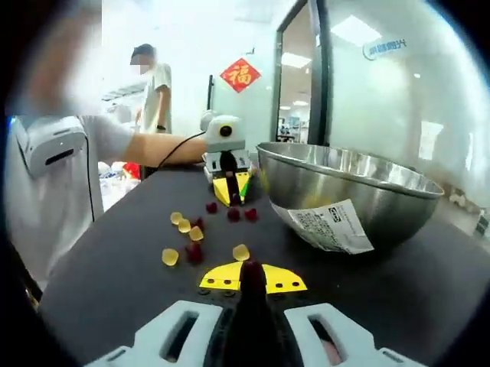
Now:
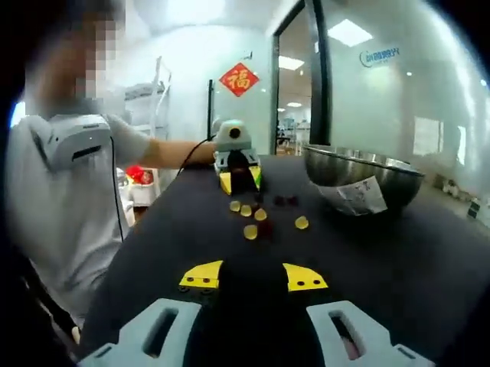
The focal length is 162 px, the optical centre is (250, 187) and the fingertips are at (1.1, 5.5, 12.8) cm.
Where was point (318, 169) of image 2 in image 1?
[272, 182]
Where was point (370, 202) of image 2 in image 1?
[342, 240]
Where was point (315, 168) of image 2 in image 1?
[269, 180]
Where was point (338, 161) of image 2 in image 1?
[299, 172]
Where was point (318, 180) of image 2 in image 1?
[273, 198]
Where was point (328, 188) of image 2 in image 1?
[283, 210]
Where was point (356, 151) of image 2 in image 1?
[344, 154]
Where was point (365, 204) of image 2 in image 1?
[334, 240]
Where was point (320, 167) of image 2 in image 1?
[274, 180]
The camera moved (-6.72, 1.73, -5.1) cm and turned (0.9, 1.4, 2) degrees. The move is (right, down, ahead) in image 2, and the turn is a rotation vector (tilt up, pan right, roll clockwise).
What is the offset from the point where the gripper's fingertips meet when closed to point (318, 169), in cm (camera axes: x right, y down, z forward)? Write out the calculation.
Same point in image 1: (272, 182)
Lens distortion: too large to triangulate
Depth ≈ 18.2 cm
Right of the camera ≈ 8.2 cm
Down from the camera ≈ -2.2 cm
From the fingertips = (right, down, depth) − fingertips = (8.2, -2.2, 18.2) − (1.1, 5.5, 12.8) = (7.1, -7.7, 5.4) cm
Would closing now pinch that exact spot? no
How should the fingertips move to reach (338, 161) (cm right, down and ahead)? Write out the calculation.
Same point in image 1: (299, 172)
Lens distortion: too large to triangulate
Depth ≈ 14.8 cm
Right of the camera ≈ 9.0 cm
Down from the camera ≈ -2.6 cm
From the fingertips = (right, down, depth) − fingertips = (9.0, -2.6, 14.8) − (1.1, 5.5, 12.8) = (7.9, -8.1, 2.0) cm
Would closing now pinch that exact spot? no
